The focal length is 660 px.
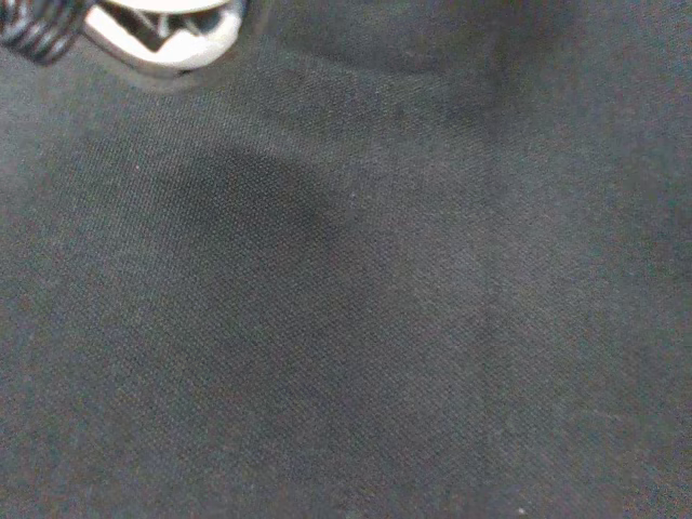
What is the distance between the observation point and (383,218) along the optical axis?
0.133 metres

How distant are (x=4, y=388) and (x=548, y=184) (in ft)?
0.363

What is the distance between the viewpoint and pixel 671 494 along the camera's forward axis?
11.5 centimetres

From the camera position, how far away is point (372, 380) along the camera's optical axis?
0.391 feet

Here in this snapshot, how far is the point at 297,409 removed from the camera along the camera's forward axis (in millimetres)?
116

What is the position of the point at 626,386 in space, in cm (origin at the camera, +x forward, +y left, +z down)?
(12.2, -5.1, 2.3)

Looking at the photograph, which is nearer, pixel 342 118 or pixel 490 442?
pixel 490 442

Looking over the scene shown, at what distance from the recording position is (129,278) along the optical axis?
124 millimetres

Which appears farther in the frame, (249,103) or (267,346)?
(249,103)

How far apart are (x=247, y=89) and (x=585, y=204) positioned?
0.249 feet

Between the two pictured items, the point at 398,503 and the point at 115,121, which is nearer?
the point at 398,503

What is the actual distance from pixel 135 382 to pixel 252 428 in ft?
0.073

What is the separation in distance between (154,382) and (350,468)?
0.123 ft

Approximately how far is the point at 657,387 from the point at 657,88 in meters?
0.070

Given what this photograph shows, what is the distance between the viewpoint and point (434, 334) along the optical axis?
0.124 meters

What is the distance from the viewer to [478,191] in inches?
5.40

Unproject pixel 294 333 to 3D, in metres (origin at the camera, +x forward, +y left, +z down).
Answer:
(0.122, 0.010, 0.014)

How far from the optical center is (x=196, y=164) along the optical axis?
136 mm

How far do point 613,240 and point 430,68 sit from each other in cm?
5.5

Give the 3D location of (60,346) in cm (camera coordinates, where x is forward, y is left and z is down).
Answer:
(11.8, 5.1, 1.5)

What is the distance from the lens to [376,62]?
0.149m
